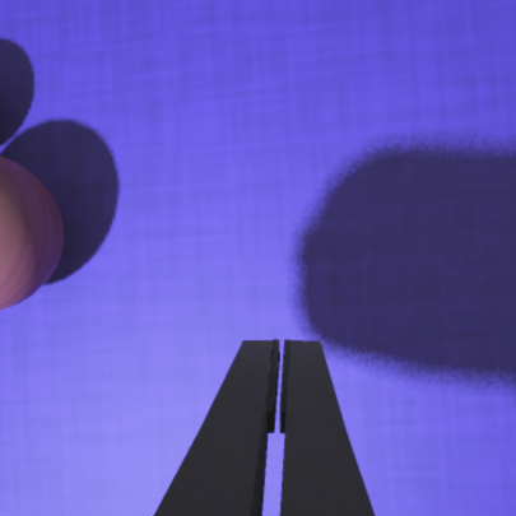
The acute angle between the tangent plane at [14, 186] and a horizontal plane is 70 degrees.
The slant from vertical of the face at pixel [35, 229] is 13 degrees.
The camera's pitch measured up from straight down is 13 degrees.
